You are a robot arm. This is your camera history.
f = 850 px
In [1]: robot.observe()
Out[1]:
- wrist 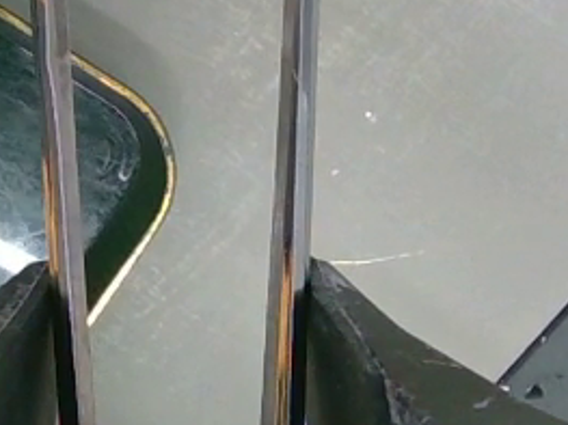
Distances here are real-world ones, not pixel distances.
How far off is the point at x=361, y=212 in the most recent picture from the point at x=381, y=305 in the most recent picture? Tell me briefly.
I'd say 35 millimetres.
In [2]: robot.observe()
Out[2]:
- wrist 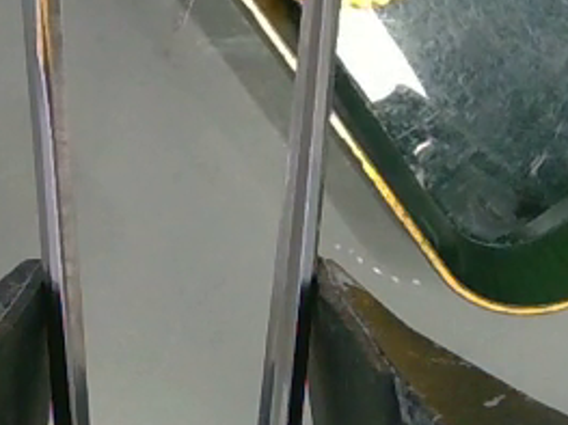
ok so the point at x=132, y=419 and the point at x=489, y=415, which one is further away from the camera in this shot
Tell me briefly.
The point at x=132, y=419 is the more distant one.
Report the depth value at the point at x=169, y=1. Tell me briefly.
It's roughly 205 millimetres from the lens.
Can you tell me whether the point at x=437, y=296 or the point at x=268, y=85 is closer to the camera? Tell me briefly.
The point at x=268, y=85 is closest.
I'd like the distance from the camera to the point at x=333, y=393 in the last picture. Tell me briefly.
121 millimetres or so.
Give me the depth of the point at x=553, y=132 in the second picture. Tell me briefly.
233 millimetres.
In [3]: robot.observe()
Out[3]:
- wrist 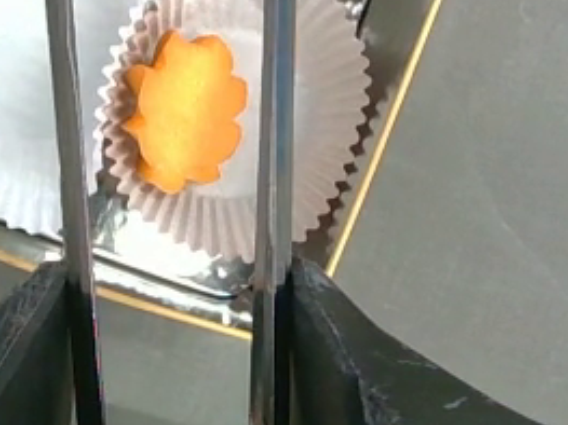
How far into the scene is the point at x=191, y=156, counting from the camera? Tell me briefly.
I'd estimate 228 millimetres.
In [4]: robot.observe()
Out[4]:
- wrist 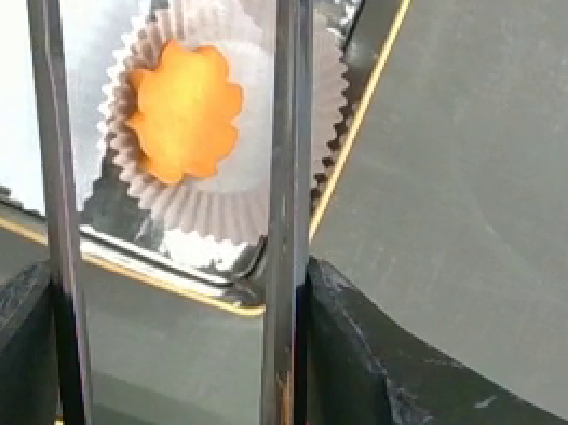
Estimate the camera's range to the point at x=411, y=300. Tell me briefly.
299 millimetres from the camera.
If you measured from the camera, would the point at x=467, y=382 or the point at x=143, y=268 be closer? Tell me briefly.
The point at x=467, y=382.
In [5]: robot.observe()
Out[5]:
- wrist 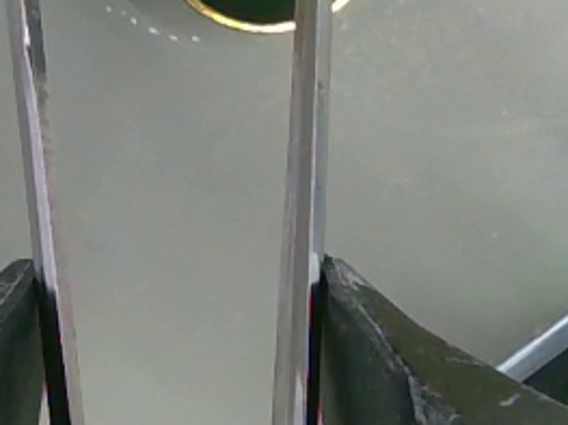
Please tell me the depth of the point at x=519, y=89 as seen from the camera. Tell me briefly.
Depth: 264 millimetres.
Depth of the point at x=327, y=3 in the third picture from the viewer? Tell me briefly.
Somewhere near 225 millimetres.
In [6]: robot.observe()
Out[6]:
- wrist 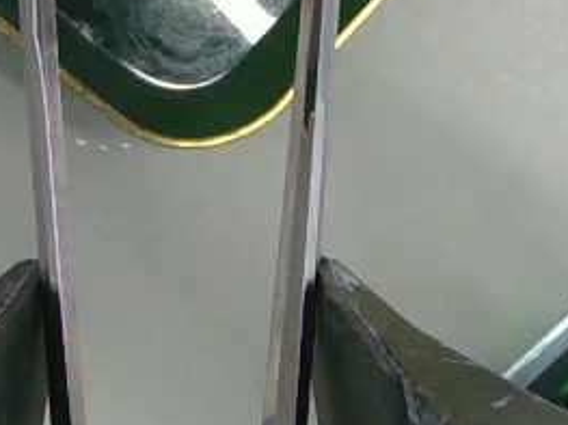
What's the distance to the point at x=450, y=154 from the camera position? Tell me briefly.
260 millimetres from the camera.
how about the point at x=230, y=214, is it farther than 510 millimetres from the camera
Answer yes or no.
no
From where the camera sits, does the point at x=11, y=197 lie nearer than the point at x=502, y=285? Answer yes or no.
yes
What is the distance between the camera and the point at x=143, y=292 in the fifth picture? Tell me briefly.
Close to 268 millimetres.
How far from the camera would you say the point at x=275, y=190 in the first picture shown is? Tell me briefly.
I'd say 273 millimetres.
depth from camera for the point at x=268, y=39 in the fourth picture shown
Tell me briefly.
Depth: 266 millimetres.
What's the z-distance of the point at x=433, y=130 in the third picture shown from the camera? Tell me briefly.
Close to 272 millimetres.
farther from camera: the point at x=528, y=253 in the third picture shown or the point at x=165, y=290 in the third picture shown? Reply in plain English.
Looks like the point at x=528, y=253 in the third picture shown.
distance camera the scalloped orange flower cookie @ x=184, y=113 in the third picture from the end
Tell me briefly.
Its depth is about 252 millimetres.
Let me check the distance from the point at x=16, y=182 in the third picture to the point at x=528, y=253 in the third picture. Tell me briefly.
The distance is about 168 millimetres.
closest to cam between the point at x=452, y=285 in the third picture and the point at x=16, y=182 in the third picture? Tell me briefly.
The point at x=16, y=182 in the third picture.
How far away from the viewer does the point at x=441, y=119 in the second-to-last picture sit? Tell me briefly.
Estimated at 263 millimetres.
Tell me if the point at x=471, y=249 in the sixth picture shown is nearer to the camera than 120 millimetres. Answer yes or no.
no
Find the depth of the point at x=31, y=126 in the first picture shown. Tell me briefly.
Maybe 253 millimetres.
